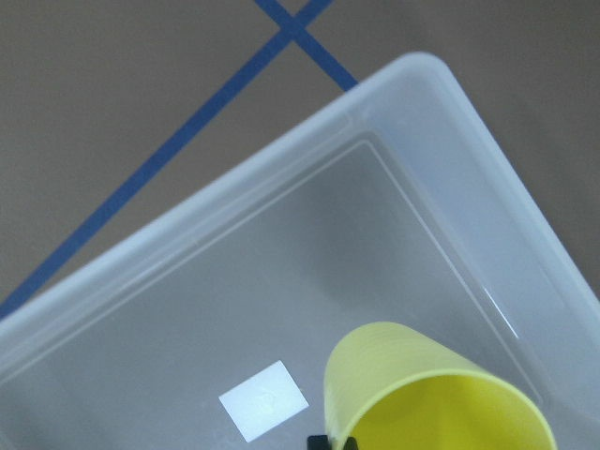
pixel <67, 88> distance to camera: 0.265 m.
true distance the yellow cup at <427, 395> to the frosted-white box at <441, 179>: 0.114 m.
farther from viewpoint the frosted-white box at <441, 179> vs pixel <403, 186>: Pixel <403, 186>.
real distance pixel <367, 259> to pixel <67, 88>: 0.212 m.
